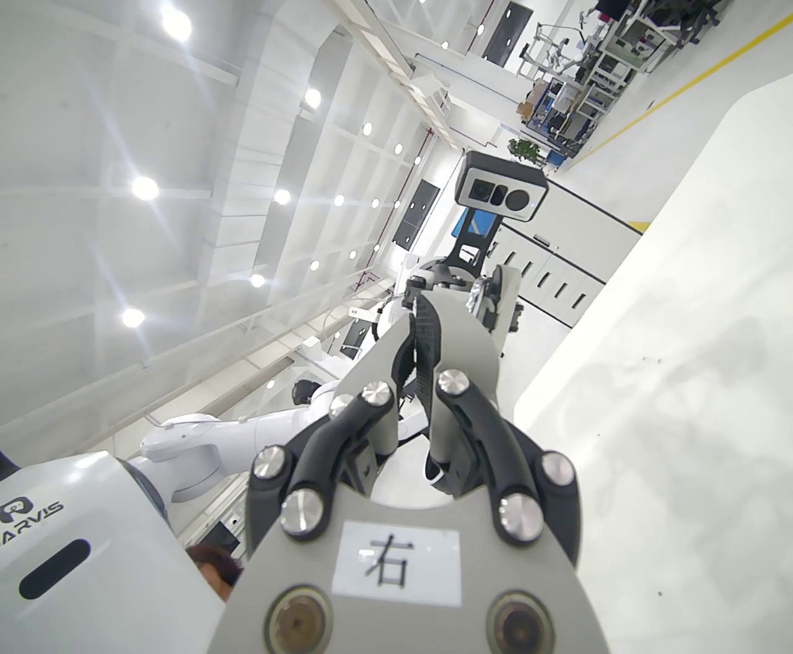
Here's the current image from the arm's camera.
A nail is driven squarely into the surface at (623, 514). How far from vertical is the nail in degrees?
0°

